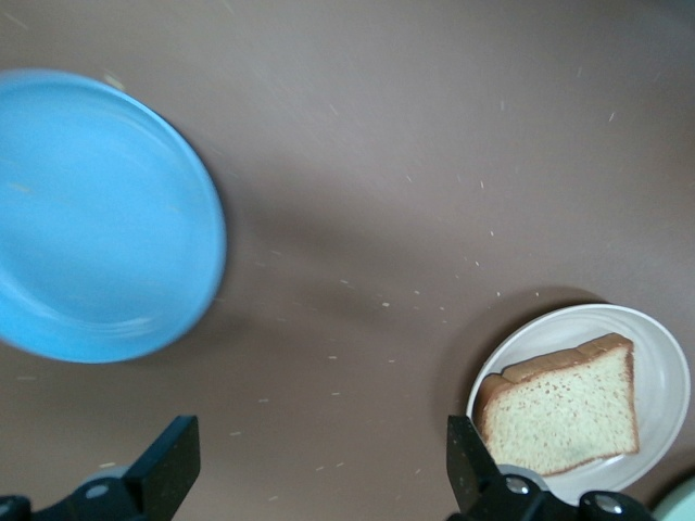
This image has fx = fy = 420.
Looking at the fingertips, which is closer: the blue plate located at (112, 221) or the bread slice? Answer in a sentence. -> The jaws are nearer to one of the blue plate located at (112, 221) and the bread slice, namely the blue plate.
